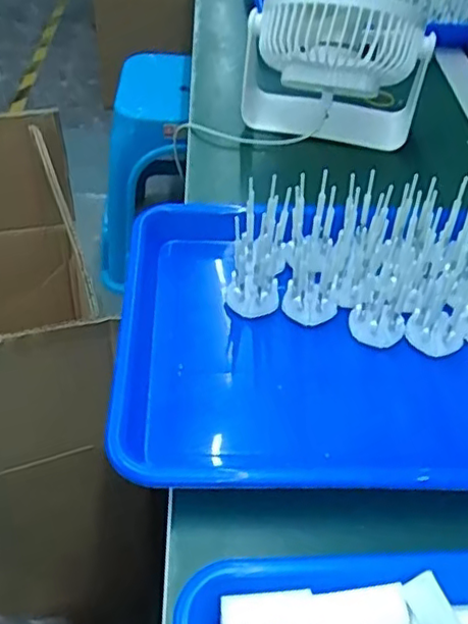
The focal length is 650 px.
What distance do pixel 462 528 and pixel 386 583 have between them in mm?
88

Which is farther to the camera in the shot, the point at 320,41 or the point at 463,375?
the point at 320,41

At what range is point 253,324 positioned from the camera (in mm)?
474

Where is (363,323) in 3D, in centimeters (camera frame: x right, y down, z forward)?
(9.1, 0.8, 46.1)

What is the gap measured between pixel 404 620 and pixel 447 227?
0.281 metres

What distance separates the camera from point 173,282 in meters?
0.505

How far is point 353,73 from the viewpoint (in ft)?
1.877

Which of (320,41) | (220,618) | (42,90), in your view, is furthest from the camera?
(42,90)

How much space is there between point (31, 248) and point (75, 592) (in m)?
0.445

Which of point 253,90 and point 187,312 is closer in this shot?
point 187,312

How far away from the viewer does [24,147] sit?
800 millimetres

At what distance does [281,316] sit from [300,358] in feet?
0.119

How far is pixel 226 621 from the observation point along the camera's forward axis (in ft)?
1.065

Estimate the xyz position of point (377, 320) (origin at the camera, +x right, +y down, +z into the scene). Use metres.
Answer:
(0.100, 0.006, 0.459)

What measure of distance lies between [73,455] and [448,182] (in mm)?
433

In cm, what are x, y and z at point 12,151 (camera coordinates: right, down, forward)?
(-27.3, -19.8, 79.1)

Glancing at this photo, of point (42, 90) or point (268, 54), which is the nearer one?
point (268, 54)

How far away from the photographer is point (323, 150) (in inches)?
25.65

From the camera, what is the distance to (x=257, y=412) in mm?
434

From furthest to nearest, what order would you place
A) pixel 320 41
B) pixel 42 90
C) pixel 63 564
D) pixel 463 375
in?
pixel 42 90 → pixel 63 564 → pixel 320 41 → pixel 463 375

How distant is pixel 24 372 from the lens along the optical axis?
0.547m

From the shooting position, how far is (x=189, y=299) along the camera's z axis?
1.638ft

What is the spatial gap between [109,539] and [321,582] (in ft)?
1.614
